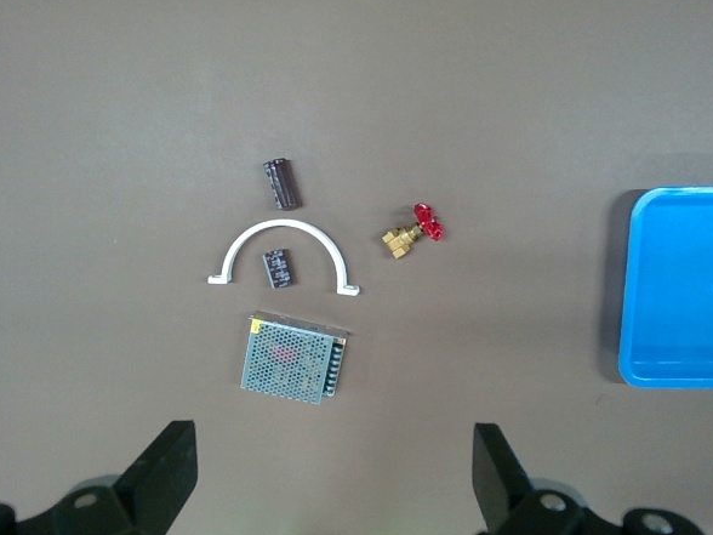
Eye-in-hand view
Q: Would you say pixel (323,225) sits under 1000 mm away from the camera?
[1] Yes
[2] No
A: 1
Q: Tell me the distance between the camera and pixel (602,52).
[1] 918 mm
[2] 577 mm
A: 2
Q: What distance separates pixel (602,52) from pixel (46,206)?
[1] 346 mm
[2] 751 mm
A: 2
Q: Could you estimate how far pixel (383,283) is from the camera?
[1] 636 mm
[2] 934 mm
[3] 2010 mm
[4] 1370 mm
A: 1
Q: distance camera pixel (320,102)
[1] 352 mm
[2] 603 mm
A: 2
Q: Next, the distance between pixel (383,283) and pixel (711,229).
[1] 434 mm
[2] 702 mm
A: 1
Q: Pixel (365,227) is how far from the camera?
[1] 1358 mm
[2] 2947 mm
[3] 626 mm
A: 3
Q: Give me the range from the camera to pixel (46,206).
[1] 639 mm
[2] 1379 mm
A: 1
